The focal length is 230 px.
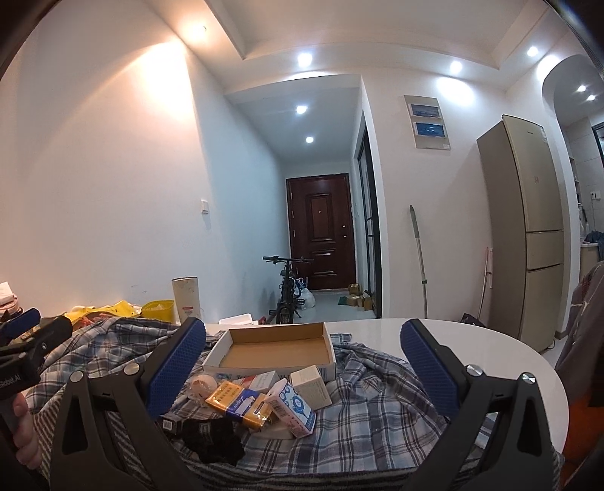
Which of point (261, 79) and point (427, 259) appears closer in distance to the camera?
point (427, 259)

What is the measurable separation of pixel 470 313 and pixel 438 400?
6.439 feet

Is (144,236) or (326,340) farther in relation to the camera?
(144,236)

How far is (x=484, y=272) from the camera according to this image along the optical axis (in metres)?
1.434

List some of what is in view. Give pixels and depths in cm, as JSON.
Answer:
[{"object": "open tray", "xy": [276, 349], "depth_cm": 48.7}, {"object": "plaid cloth", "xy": [378, 412], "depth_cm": 25.2}]

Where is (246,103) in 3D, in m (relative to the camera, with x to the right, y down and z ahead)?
(-0.558, -1.531, 1.987)

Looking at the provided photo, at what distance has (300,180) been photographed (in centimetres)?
433.9

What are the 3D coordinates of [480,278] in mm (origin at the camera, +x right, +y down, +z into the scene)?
(1433, 206, 1441)

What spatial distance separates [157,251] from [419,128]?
1.968 m

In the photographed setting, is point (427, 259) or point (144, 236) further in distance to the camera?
point (427, 259)

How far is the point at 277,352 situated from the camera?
47.6 centimetres

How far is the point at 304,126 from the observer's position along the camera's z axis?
2.685 m

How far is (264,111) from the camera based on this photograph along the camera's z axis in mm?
2225

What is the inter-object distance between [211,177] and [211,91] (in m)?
0.777

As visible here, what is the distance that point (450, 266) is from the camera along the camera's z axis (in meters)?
1.481

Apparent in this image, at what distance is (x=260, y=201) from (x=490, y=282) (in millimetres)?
2628

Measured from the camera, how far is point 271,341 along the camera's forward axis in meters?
0.529

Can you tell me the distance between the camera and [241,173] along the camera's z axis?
2.215 meters
